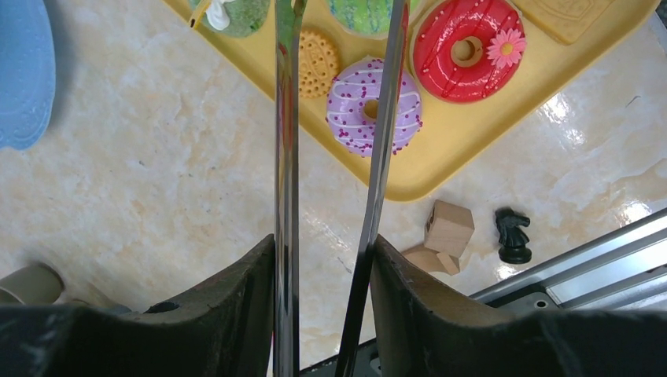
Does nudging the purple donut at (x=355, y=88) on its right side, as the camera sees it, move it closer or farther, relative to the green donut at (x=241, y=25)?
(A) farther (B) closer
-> B
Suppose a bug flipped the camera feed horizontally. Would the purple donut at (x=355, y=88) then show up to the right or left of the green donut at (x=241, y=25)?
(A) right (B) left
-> B
